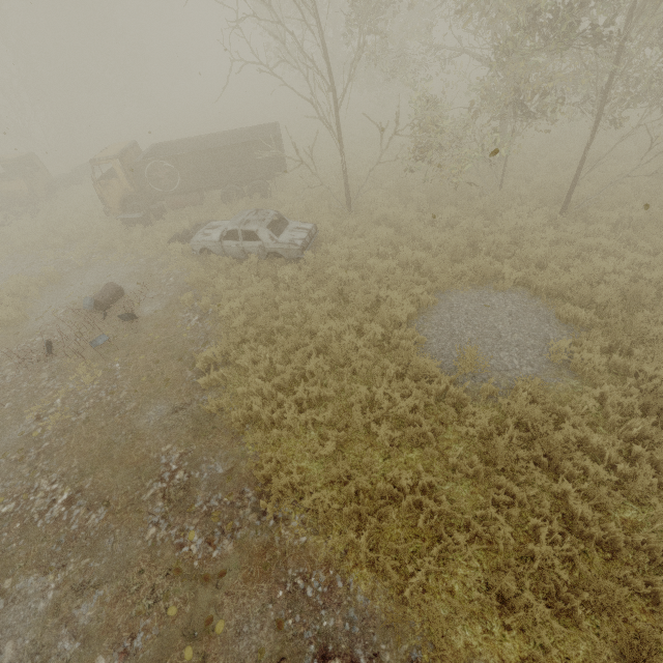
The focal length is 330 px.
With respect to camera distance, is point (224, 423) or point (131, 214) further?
point (131, 214)

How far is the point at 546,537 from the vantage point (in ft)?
14.9

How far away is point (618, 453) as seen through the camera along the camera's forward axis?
216 inches

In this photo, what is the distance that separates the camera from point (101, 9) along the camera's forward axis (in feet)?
94.4

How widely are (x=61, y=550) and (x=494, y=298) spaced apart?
10.3 meters

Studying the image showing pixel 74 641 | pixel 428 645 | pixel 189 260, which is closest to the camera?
pixel 428 645

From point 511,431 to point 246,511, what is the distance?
4682 mm

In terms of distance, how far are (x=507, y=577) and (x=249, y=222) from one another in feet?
34.6

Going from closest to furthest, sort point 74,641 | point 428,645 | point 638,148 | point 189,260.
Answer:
point 428,645, point 74,641, point 189,260, point 638,148

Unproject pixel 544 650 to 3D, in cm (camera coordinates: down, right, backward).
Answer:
(383, 256, -399)

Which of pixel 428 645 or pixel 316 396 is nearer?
pixel 428 645

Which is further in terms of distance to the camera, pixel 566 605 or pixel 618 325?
pixel 618 325

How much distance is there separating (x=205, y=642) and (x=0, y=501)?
499cm

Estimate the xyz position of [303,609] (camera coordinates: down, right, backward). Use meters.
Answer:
(3.82, -0.39, -4.55)

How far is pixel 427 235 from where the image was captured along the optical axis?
10.7 meters

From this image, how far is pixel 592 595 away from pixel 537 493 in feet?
4.21

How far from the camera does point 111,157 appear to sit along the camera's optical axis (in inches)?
523

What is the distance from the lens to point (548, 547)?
4.21 meters

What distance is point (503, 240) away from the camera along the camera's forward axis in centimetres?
956

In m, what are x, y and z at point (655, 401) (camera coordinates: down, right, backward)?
(1.14, 5.29, -5.42)

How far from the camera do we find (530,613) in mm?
3863

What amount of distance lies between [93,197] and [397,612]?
73.1 ft
